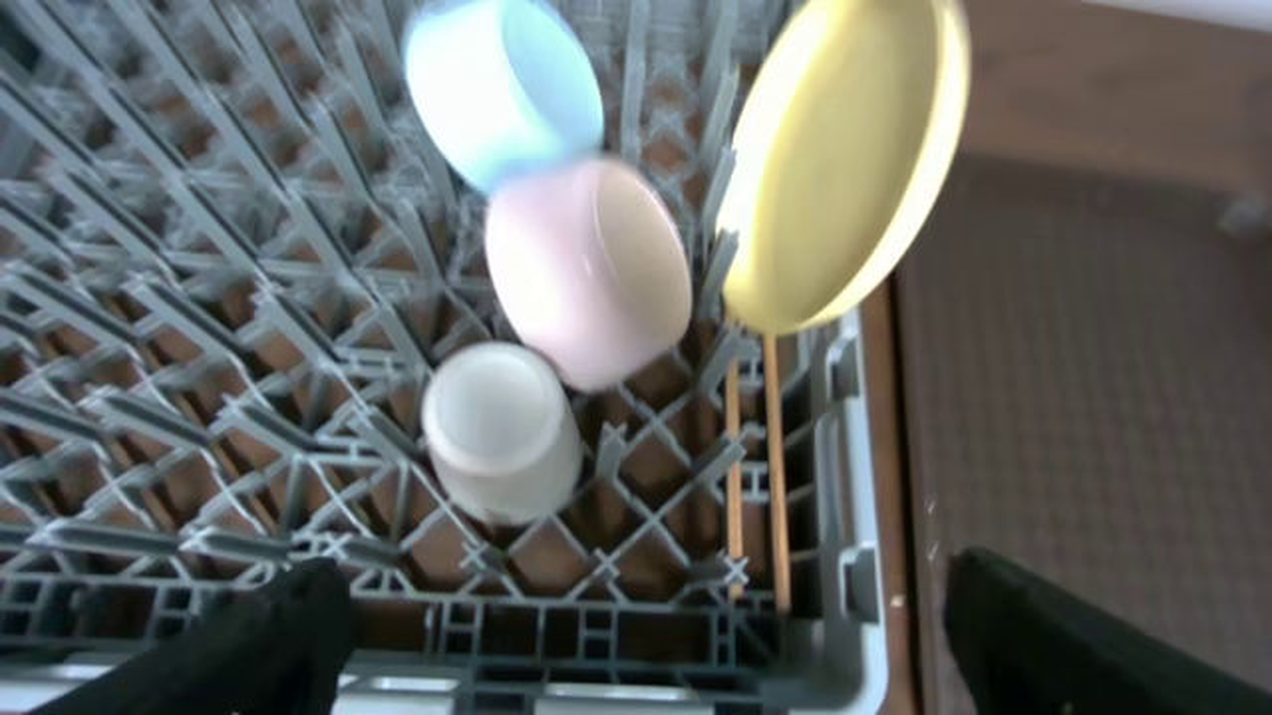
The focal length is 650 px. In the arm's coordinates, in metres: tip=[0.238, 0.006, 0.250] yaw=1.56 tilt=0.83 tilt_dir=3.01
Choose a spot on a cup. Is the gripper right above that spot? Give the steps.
Cup: at (501, 78)
Going straight down, the gripper lands at: (576, 599)
Gap right in the image ≈ -0.049 m
Gap up in the image ≈ 0.235 m
Image right, in the arm's axes = (cos(yaw), sin(yaw)) = (cos(1.56), sin(1.56)) = (0.011, 1.000)
Image up, in the arm's axes = (-sin(yaw), cos(yaw)) = (-1.000, 0.011)
Move = gap right · image right + gap up · image up = -0.049 · (0.011, 1.000) + 0.235 · (-1.000, 0.011) = (-0.236, -0.046) m
Target = tip + move = (0.238, 0.006) + (-0.236, -0.046) = (0.002, -0.040) m
Distance to move = √((-0.236)² + (-0.046)²) = 0.240 m
Lined up (within 0.02 m)? 0.240 ≥ 0.02, so no
